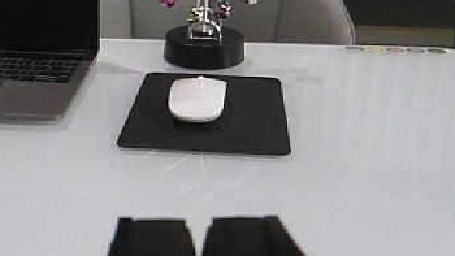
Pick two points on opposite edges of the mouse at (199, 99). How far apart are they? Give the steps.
Real size ~ 5.8 cm
Endpoints: (169, 94), (222, 103)
Apparent size = sqrt((222 - 169)**2 + (103 - 94)**2) = 54 px
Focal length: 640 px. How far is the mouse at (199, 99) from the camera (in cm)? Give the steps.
Distance from the camera = focal length * real size / apparent size = 640 * 5.8 / 54 = 68.7 cm
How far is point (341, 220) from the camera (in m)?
0.491
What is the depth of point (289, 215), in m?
0.495
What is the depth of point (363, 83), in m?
0.772
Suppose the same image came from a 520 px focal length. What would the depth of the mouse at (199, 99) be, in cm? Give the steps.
Distance from the camera = focal length * real size / apparent size = 520 * 5.8 / 54 = 55.9 cm
